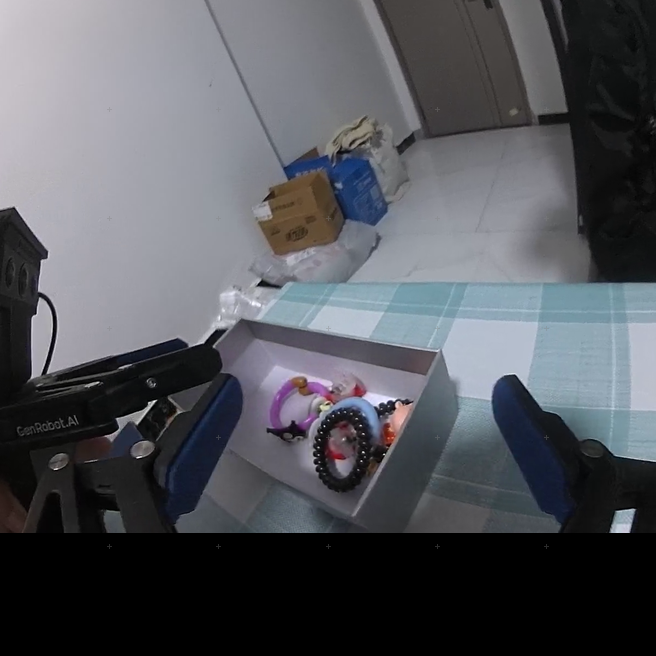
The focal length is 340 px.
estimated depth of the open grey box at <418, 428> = 0.143 m
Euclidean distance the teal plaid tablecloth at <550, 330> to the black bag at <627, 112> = 0.241 m
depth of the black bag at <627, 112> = 0.204 m
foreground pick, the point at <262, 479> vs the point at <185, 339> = the point at <262, 479>
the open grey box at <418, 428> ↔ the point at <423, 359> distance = 0.042 m
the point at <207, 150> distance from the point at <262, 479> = 1.155 m
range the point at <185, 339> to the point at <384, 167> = 1.124 m
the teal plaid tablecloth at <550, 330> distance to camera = 0.204 m
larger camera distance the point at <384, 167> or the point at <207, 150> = the point at <384, 167>
